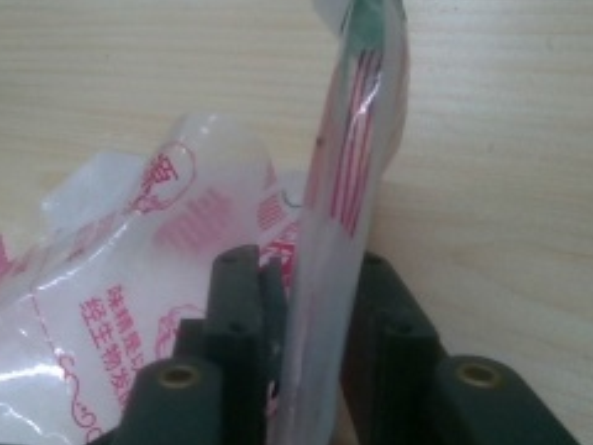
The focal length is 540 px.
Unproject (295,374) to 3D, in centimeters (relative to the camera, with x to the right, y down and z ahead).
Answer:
(0.0, 2.3, 8.1)

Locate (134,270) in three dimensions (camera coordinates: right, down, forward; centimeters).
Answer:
(-4.1, 1.2, 13.3)

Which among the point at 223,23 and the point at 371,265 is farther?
the point at 223,23

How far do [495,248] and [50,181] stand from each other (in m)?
0.152

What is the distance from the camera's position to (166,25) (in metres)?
0.243

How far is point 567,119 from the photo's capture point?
0.174m

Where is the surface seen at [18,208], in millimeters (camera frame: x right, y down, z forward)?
(-101, -5, 187)

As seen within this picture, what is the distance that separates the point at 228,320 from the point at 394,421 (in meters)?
0.027

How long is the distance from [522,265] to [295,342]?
88 mm

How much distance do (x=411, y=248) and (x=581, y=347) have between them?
47 mm

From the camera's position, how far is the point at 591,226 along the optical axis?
0.151 metres

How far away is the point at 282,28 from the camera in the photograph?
226mm

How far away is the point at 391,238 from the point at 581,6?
120mm

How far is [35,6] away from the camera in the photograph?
279 mm

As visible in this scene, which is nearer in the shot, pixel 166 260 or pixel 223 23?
pixel 166 260

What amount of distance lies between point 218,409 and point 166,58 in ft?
0.640

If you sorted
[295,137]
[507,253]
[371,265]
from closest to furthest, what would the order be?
[371,265], [507,253], [295,137]

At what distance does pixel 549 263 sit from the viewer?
14.6 cm

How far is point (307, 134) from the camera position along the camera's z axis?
0.186m

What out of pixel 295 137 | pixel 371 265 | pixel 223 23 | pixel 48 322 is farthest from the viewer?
pixel 223 23

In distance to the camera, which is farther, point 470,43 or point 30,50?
point 30,50

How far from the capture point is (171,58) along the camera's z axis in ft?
0.744

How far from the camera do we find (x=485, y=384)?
0.069 metres
